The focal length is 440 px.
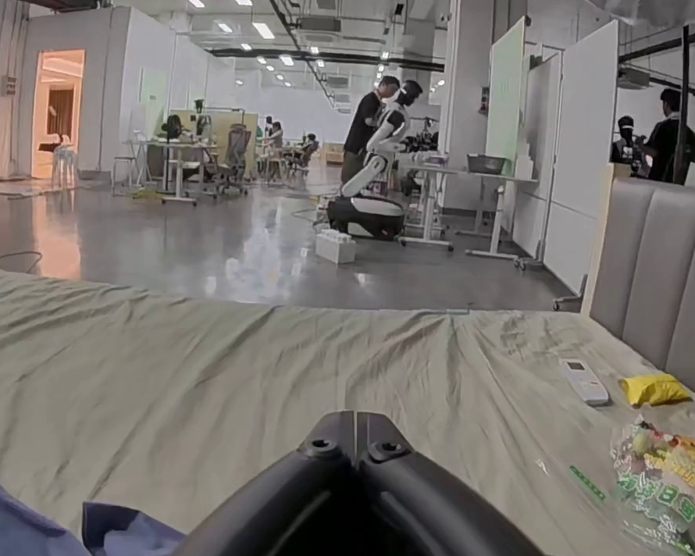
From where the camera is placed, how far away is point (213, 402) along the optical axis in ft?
1.948

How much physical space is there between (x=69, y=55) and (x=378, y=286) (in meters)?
6.995

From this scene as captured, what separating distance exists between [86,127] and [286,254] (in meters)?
5.180

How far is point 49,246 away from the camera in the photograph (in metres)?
3.063

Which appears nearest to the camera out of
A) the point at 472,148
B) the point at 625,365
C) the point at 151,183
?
the point at 625,365

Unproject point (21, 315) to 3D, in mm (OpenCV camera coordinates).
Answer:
(-658, 94, 744)

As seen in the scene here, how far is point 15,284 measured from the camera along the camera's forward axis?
2.907ft

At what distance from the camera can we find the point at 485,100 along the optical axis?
5.314m

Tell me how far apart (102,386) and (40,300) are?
1.389ft

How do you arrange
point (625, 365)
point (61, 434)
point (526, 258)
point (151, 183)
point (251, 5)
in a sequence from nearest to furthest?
1. point (61, 434)
2. point (625, 365)
3. point (526, 258)
4. point (151, 183)
5. point (251, 5)

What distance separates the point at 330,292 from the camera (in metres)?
2.641

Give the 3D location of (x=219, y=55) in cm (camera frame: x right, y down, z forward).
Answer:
(-225.2, -378.7, 677.4)

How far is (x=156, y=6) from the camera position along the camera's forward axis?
6.377 meters

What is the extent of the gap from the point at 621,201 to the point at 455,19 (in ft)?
18.065

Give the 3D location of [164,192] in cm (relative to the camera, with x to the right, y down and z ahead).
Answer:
(-245.2, -109.7, 552.0)

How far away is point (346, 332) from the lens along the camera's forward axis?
2.881 feet

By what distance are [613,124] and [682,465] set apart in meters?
2.349

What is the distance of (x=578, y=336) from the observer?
2.892 feet

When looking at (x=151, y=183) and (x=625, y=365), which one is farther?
(x=151, y=183)

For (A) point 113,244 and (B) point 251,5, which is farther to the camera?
(B) point 251,5

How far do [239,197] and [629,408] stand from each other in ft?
18.897

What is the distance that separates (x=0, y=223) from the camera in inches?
140.98
